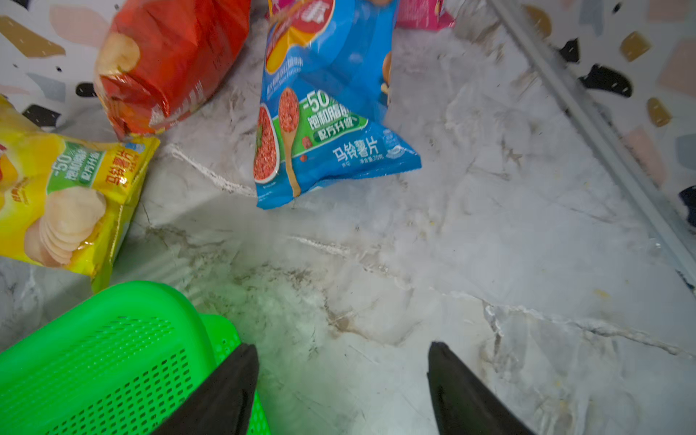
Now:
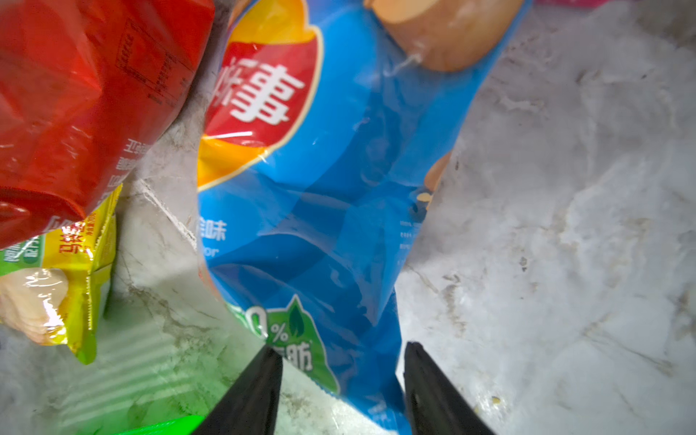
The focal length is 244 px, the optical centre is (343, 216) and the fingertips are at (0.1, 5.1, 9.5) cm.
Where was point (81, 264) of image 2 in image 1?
[118, 195]
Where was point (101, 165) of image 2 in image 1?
[183, 87]
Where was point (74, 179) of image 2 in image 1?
[171, 86]
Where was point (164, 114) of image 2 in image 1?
[215, 78]
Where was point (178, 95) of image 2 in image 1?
[222, 73]
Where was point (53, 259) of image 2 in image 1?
[100, 184]
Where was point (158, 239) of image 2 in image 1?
[181, 183]
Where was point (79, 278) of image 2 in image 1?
[114, 207]
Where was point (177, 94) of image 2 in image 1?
[223, 71]
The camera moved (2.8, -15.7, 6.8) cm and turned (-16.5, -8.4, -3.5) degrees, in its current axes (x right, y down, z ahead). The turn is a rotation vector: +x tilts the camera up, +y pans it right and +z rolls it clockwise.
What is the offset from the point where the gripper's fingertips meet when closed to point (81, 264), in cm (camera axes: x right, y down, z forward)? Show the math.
Match in image 1: (118, 195)
Lens distortion: small
With the camera's turn undone = (118, 195) rotated by (16.5, 8.4, 3.5) degrees = (167, 115)
Parallax in y = 115 − 264 = -149 px
Pixels from centre = 115 − 216 = -101 px
Depth = (focal length × move down − pixels from centre × move ahead) / parallax = (244 × (-15.7) − (-101) × 6.8) / (-149) = (-3830.8 − (-686.8)) / (-149) = -3144 / (-149) = 21.1 cm
Right of the camera ≈ -22.7 cm
Down from the camera ≈ 3.9 cm
From the fingertips = (right, down, depth) − fingertips = (-22.7, 3.9, 21.1) − (0.1, 5.1, 9.5) = (-22.8, -1.2, 11.6) cm
Between the fingers? no
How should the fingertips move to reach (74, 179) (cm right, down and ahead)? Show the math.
Match in image 1: (171, 86)
Lens distortion: small, but non-square pixels can throw off triangulation
Estimated depth ≈ 12.9 cm
Right of the camera ≈ -14.2 cm
Down from the camera ≈ -1.8 cm
From the fingertips = (right, down, depth) − fingertips = (-14.2, -1.8, 12.9) − (0.1, 5.1, 9.5) = (-14.3, -6.9, 3.4) cm
Between the fingers? no
